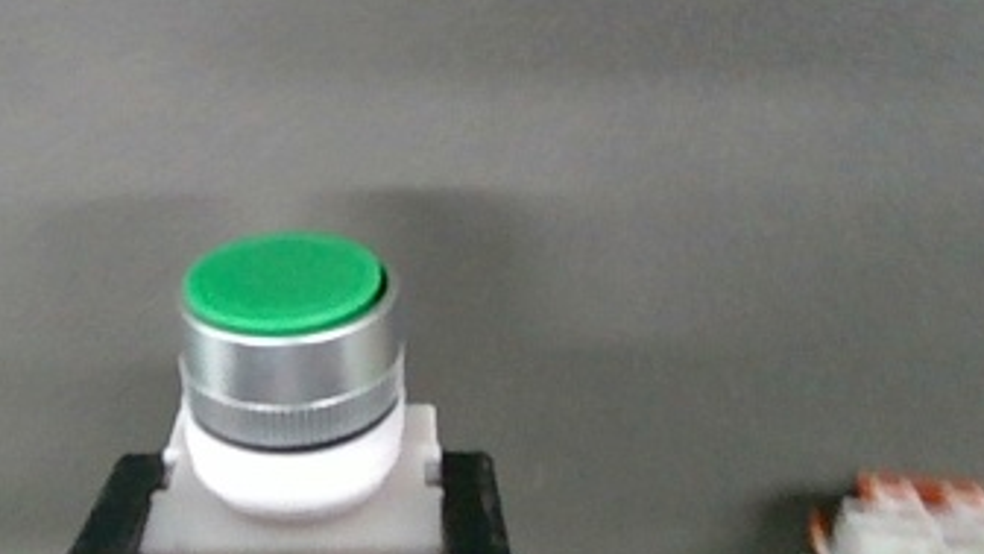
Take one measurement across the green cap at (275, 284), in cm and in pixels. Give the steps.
Actual size ≈ 2.5 cm
Endpoints: (183, 284), (385, 284)
Size in the image = 385 - 183 = 202 px
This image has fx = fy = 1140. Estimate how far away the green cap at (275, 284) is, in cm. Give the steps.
Distance from the camera = focal length × actual size / size in the image = 1140 × 2.5 / 202 = 14.1 cm
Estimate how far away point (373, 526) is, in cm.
13.6
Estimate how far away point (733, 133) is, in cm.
18.1
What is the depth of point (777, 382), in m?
0.196
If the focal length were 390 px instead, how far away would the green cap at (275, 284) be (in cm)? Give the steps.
Distance from the camera = focal length × actual size / size in the image = 390 × 2.5 / 202 = 4.8 cm
